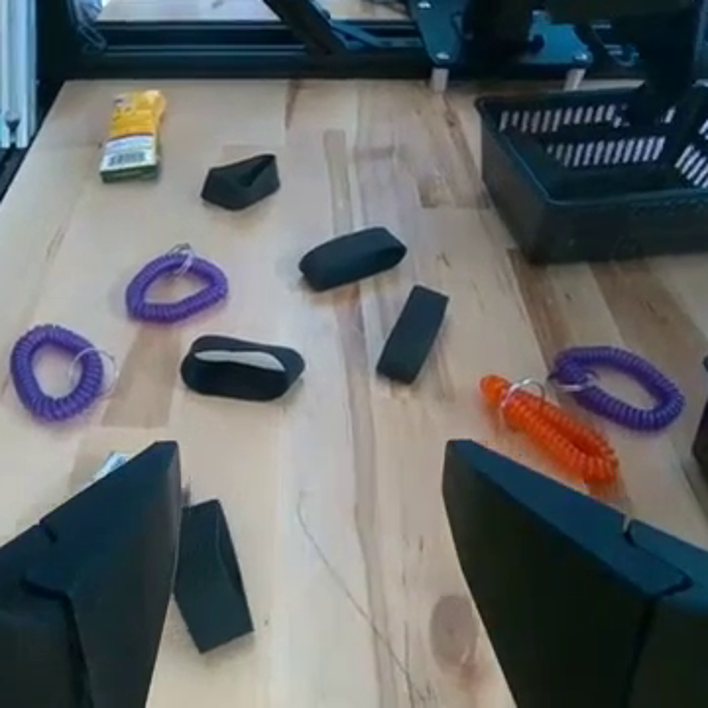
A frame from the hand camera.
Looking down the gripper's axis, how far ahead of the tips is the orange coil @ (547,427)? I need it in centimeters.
around 15.1 cm
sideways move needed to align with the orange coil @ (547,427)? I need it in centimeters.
right: 11.2 cm
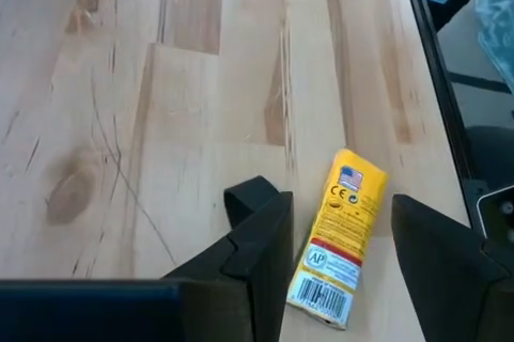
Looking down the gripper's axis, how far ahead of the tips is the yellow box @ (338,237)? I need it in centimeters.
around 6.6 cm
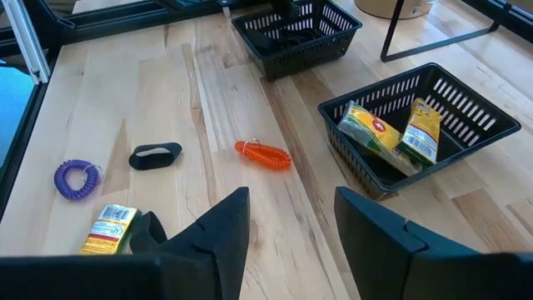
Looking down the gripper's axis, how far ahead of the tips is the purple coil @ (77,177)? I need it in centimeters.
around 18.2 cm
